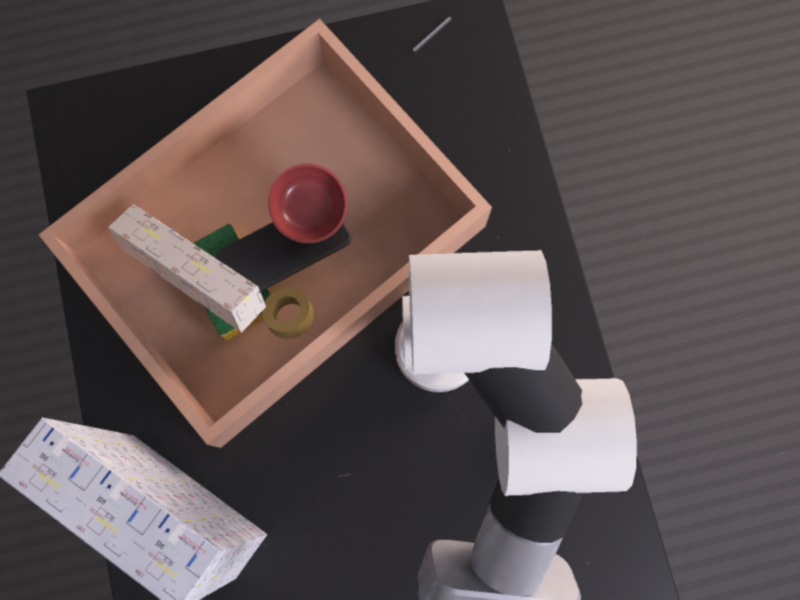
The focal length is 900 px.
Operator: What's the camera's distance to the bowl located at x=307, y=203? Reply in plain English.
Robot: Roughly 39.7 inches from the viewpoint.
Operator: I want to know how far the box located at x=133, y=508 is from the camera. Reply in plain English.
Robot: Approximately 29.0 inches.
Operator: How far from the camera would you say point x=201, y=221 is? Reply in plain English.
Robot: Point x=201, y=221 sits about 41.9 inches away.
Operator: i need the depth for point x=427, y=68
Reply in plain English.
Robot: Looks like 43.6 inches.
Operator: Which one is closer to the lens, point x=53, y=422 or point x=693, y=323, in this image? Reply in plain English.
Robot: Point x=53, y=422, by the look of it.
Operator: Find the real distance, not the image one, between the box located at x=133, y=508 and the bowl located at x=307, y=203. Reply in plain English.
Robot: Close to 16.0 inches.
